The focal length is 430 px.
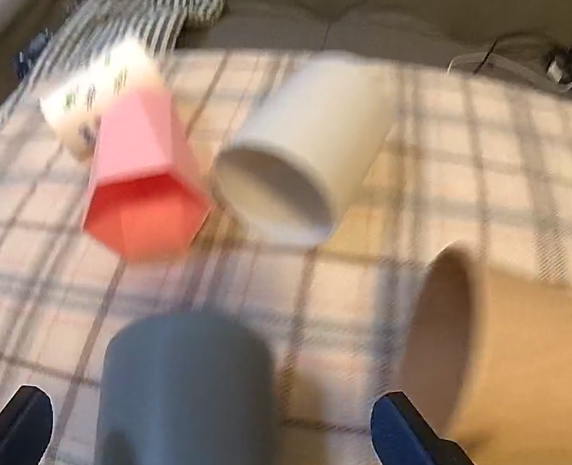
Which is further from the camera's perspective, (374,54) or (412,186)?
(374,54)

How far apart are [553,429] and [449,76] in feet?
1.003

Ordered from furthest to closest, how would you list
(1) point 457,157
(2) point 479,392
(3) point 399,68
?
(3) point 399,68 > (1) point 457,157 > (2) point 479,392

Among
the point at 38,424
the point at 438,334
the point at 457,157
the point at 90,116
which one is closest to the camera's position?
the point at 38,424

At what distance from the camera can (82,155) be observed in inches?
10.88

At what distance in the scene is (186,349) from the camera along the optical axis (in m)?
0.133

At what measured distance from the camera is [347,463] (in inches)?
6.49

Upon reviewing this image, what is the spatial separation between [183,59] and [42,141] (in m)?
0.145

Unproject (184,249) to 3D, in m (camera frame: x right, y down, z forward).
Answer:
(-0.056, 0.009, 0.232)

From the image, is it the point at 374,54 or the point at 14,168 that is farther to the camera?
the point at 374,54

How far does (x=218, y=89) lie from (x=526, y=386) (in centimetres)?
29.6

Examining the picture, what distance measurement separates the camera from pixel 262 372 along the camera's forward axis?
0.465ft

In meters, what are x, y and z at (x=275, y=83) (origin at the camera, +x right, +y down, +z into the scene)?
(-0.005, -0.120, 0.328)

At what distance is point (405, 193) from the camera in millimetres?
258

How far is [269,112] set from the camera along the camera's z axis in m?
0.204

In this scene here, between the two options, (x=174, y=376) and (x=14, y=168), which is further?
(x=14, y=168)

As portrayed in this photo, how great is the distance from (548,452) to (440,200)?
166mm

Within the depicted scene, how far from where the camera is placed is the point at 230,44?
0.742 meters

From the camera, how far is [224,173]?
22.0cm

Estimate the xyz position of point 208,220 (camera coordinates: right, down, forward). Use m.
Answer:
(-0.045, -0.007, 0.245)

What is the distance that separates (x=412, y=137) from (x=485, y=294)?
0.188 m

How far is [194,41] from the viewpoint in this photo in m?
0.753

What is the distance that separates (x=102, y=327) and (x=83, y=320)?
1.3cm
